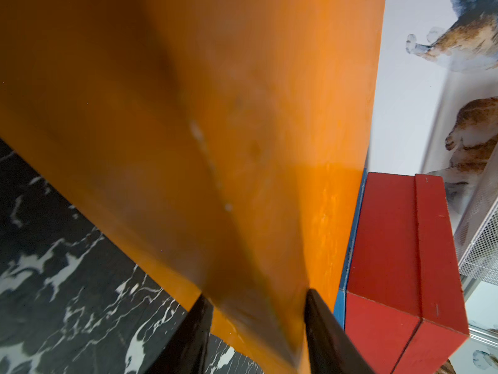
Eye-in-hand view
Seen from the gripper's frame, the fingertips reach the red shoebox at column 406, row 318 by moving 17.3 cm to the right, 15.7 cm down and 9.0 cm forward.
